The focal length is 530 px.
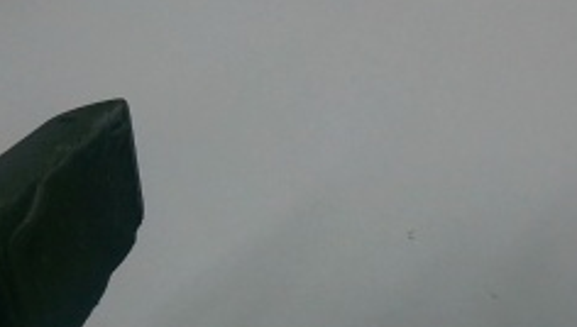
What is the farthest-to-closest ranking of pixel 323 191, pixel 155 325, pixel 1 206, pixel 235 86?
pixel 235 86 > pixel 323 191 > pixel 155 325 > pixel 1 206

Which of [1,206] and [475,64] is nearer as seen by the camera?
[1,206]

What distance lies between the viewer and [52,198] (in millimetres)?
74

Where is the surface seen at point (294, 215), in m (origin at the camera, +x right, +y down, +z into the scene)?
(0.003, 0.018, 0.186)

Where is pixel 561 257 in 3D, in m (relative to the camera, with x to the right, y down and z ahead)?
(0.081, 0.028, 0.152)

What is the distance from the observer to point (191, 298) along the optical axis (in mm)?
173

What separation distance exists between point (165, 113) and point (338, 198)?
0.10m

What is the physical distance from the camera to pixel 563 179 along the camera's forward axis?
17.0 cm

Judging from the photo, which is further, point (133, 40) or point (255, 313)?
point (133, 40)

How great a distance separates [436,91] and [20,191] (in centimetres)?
17.5

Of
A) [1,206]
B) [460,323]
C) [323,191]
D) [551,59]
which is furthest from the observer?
[551,59]

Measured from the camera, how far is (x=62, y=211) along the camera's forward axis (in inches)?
3.01

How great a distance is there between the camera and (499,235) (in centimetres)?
16.2

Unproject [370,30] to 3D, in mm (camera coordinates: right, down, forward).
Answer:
(40, -64, 253)

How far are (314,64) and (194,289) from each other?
0.385 feet

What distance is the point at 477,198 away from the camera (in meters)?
0.17

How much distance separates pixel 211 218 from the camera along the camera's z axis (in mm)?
194

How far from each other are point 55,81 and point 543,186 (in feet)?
0.77

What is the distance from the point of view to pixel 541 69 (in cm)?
20.9

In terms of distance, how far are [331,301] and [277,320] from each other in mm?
17

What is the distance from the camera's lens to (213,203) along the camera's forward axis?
198 mm

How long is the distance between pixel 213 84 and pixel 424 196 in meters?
0.12

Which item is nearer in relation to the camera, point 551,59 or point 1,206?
point 1,206
